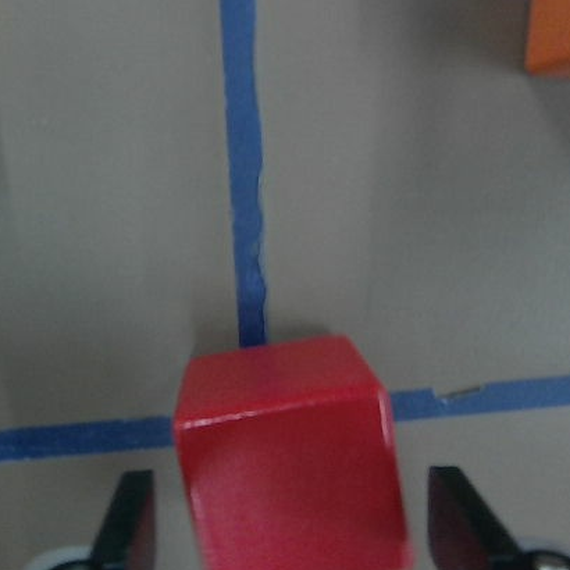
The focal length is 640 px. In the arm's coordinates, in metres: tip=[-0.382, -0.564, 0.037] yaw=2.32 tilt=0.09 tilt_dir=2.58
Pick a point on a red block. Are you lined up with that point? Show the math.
Red block: pixel (282, 426)
Where the gripper would land: (288, 499)
Error right in the image ≈ -0.003 m
Error up in the image ≈ 0.023 m
Image right, in the arm's axes = (cos(yaw), sin(yaw)) = (cos(2.32), sin(2.32)) = (-0.681, 0.732)
Image up, in the arm's axes = (-sin(yaw), cos(yaw)) = (-0.732, -0.681)
Move = error right * image right + error up * image up = -0.003 * (-0.681, 0.732) + 0.023 * (-0.732, -0.681) = (-0.015, -0.018) m
Target = tip + move = (-0.382, -0.564) + (-0.015, -0.018) = (-0.397, -0.582) m
Distance to move = sqrt((-0.015)^2 + (-0.018)^2) = 0.023 m
Lined up (within 0.02 m)? 0.023 >= 0.02, so no
